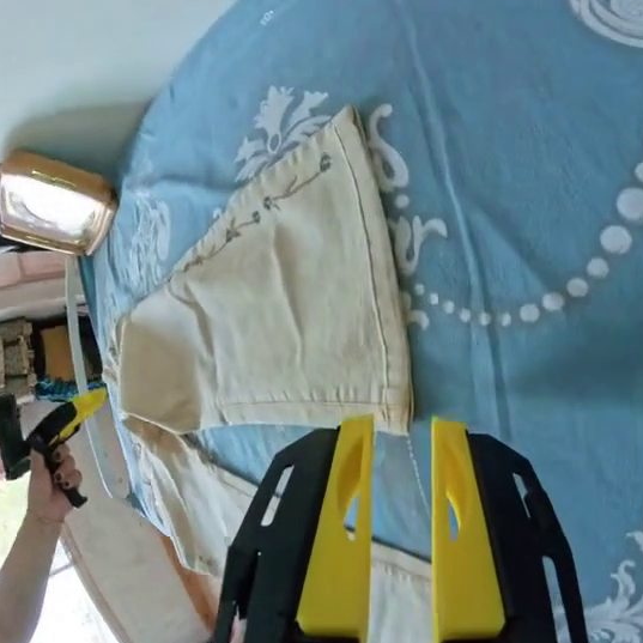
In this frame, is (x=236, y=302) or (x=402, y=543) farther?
(x=236, y=302)

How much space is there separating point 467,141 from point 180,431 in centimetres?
51.9

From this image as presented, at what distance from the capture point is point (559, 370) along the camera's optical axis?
0.545ft

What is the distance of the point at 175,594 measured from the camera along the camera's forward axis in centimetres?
279.6

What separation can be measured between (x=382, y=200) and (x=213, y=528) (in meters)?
0.610

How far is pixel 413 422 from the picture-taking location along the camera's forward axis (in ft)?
0.805

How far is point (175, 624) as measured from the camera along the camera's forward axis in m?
2.652

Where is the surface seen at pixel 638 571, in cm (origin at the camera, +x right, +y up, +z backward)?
(20.2, -14.8, -10.7)

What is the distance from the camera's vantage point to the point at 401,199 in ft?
0.815

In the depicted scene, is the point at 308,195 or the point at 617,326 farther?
the point at 308,195

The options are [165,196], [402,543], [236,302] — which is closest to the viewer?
[402,543]

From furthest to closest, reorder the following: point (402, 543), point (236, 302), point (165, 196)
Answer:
point (165, 196)
point (236, 302)
point (402, 543)

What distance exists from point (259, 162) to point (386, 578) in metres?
0.459

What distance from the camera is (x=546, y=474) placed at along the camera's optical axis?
6.56 inches

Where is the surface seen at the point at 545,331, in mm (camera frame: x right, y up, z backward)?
(130, 2, -174)

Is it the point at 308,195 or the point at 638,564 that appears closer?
the point at 638,564

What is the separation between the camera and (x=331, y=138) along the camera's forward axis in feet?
0.963

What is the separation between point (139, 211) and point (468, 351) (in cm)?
72.1

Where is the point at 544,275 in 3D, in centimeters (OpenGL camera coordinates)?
(12.8, 3.5, -17.5)

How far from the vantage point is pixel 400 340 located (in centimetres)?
24.9

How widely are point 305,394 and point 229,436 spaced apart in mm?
196

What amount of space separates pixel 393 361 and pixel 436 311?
0.169ft

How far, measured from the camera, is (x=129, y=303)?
30.14 inches
